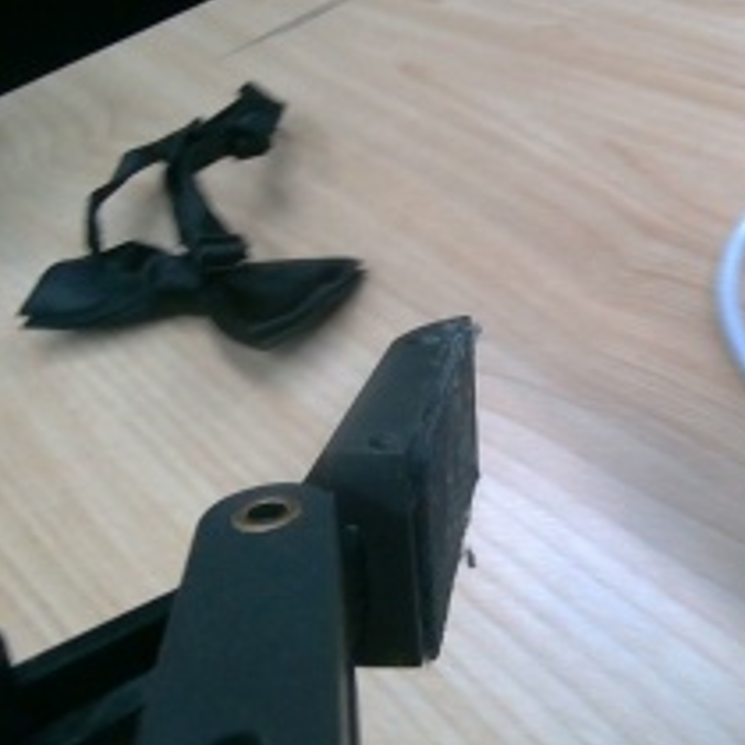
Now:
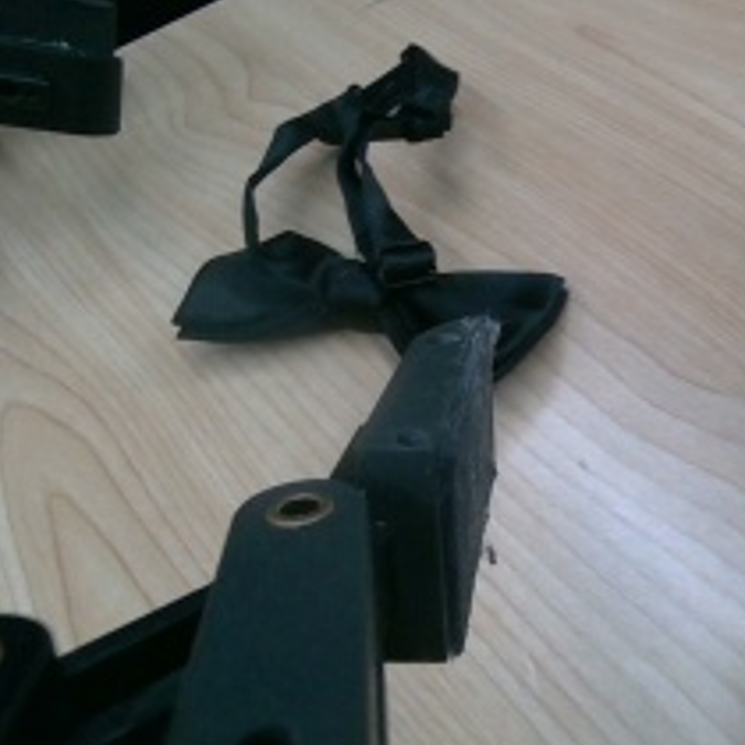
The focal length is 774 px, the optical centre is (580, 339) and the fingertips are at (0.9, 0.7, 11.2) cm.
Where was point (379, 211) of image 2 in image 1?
[199, 212]
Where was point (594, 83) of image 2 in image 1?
[410, 109]
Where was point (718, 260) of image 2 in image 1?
[492, 240]
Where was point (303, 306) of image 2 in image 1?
[134, 294]
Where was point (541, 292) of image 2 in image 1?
[337, 272]
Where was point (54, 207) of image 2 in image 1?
out of view
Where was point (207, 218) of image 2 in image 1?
[62, 235]
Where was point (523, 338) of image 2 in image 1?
[312, 307]
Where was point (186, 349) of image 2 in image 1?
[34, 340]
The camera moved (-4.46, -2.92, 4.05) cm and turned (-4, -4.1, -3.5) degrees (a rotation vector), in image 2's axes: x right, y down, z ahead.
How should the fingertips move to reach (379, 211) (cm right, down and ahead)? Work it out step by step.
In image 1: (199, 212)
Lens distortion: small
Corrected for the turn = (199, 212) rotated by (4, 4.1, 3.5) degrees = (270, 140)
Shift in x = 270 - 379 = -109 px
Pixels from centre = 270 - 580 = -310 px
Depth = (focal length * move right - pixels from centre * move ahead) / shift = (774 * (-4.46) - (-310) * 4.05) / (-109) = (-3452.04 - (-1255.5)) / (-109) = -2196.54 / (-109) = 20.2 cm
Right of the camera = (x - centre x) * depth / focal length = (379 - 580) * 20.2 / 774 = -5.2 cm
Down from the camera = (y - centre y) * depth / focal length = (211 - 339) * 20.2 / 774 = -3.3 cm
From the fingertips = (right, down, depth) - fingertips = (-5.2, -3.3, 20.2) - (0.9, 0.7, 11.2) = (-6.1, -4.0, 9.0) cm
Is that point where the fingertips would close? no
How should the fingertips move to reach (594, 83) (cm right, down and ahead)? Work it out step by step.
In image 1: (410, 109)
Lens distortion: small
Corrected for the turn = (410, 109) rotated by (4, 4.1, 3.5) degrees = (480, 44)
Shift in x = 480 - 594 = -114 px
Pixels from centre = 480 - 580 = -100 px
Depth = (focal length * move right - pixels from centre * move ahead) / shift = (774 * (-4.46) - (-100) * 4.05) / (-114) = (-3452.04 - (-405)) / (-114) = -3047.04 / (-114) = 26.7 cm
Right of the camera = (x - centre x) * depth / focal length = (594 - 580) * 26.7 / 774 = 0.5 cm
Down from the camera = (y - centre y) * depth / focal length = (83 - 339) * 26.7 / 774 = -8.8 cm
From the fingertips = (right, down, depth) - fingertips = (0.5, -8.8, 26.7) - (0.9, 0.7, 11.2) = (-0.4, -9.5, 15.5) cm
Is that point where the fingertips would close? no
